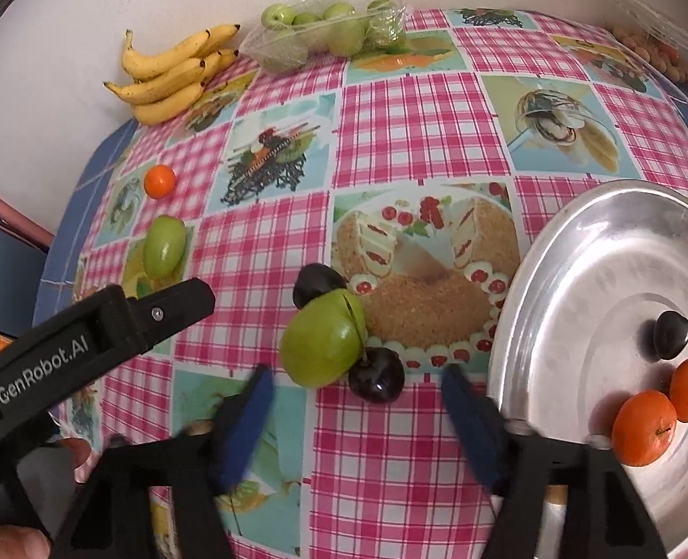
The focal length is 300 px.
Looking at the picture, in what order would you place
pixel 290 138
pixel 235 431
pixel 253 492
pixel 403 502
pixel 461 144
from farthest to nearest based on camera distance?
pixel 290 138 → pixel 461 144 → pixel 253 492 → pixel 403 502 → pixel 235 431

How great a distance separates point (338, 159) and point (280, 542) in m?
0.27

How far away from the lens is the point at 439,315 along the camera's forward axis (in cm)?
15.4

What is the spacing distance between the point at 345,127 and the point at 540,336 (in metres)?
0.20

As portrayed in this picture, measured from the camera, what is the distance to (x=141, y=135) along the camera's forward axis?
1.279 ft

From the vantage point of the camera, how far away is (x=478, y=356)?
0.458 ft

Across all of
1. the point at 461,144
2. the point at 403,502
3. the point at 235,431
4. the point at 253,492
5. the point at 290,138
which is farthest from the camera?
the point at 290,138

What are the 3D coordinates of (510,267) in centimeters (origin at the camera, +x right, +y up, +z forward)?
(9.2, 0.8, 14.9)

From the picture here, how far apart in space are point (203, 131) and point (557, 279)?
366 mm

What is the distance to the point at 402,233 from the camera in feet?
0.57

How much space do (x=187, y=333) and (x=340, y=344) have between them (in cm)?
13.8

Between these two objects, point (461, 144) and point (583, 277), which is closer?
point (583, 277)

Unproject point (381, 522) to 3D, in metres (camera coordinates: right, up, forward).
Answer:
(0.019, -0.130, 0.122)

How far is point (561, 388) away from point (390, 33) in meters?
0.33

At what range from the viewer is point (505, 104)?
7.24 inches

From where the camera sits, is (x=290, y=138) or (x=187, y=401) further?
(x=290, y=138)

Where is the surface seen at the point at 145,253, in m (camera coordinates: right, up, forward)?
(-0.165, 0.023, 0.209)

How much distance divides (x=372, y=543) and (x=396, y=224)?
190 mm

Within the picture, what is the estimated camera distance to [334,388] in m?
0.16

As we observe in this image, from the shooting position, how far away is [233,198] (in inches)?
9.25

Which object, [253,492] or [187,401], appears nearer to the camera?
[253,492]

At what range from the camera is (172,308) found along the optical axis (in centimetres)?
10.6

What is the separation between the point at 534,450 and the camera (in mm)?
58
